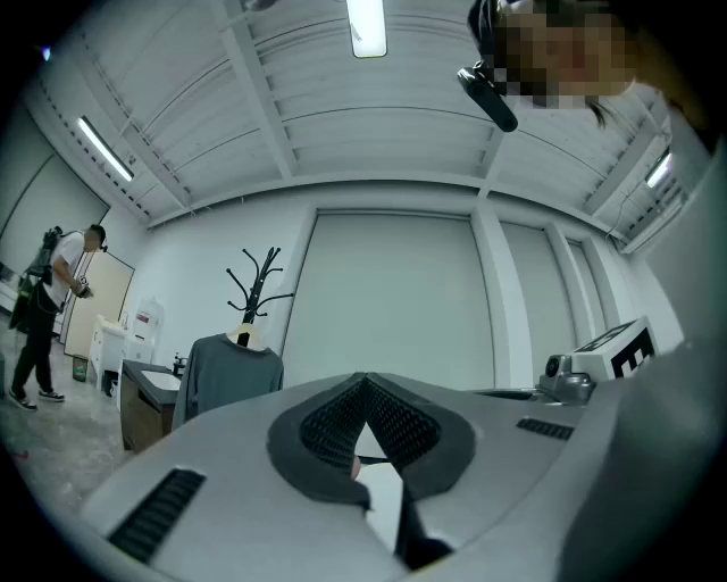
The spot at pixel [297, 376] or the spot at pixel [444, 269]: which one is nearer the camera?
The spot at pixel [297, 376] is the nearer one.
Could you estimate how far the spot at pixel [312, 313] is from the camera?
About 1.36 metres.
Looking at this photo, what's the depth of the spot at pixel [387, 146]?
1.32 metres from the camera.
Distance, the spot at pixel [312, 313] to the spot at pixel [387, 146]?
I get 1.68 metres.
